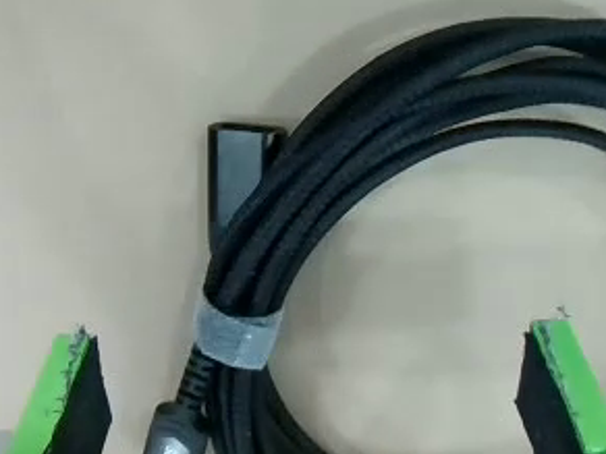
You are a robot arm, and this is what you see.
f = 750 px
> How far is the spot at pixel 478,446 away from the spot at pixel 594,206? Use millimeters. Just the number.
72
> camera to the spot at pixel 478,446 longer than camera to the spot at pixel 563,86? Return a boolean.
True
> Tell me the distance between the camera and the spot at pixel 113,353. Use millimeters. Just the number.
185
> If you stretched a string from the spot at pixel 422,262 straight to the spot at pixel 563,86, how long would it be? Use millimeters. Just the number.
53
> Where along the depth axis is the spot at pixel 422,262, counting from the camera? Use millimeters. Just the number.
177
